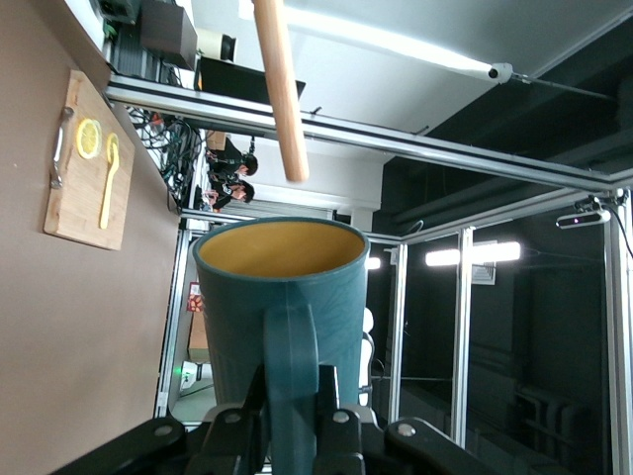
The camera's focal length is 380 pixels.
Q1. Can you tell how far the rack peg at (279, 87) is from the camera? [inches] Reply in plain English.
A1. The z-distance from the camera to the rack peg at (279, 87) is 5.9 in.

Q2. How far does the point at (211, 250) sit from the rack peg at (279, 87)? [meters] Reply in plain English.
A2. In the real scene, the rack peg at (279, 87) and the point at (211, 250) are separated by 0.081 m, point to point.

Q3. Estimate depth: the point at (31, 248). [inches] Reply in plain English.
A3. From the viewpoint of this photo, the point at (31, 248) is 19.4 in away.

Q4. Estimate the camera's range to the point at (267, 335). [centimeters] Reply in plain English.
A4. The camera sees the point at (267, 335) at a depth of 13.7 cm.

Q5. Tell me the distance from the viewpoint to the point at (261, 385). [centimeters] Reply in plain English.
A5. The point at (261, 385) lies at roughly 14.1 cm from the camera.

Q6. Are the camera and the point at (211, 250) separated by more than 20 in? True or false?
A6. false

